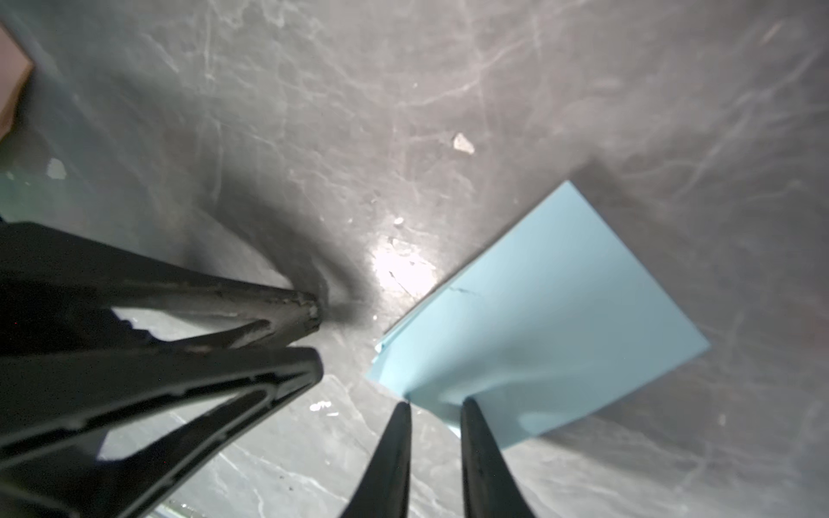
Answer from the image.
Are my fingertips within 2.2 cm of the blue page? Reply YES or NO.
NO

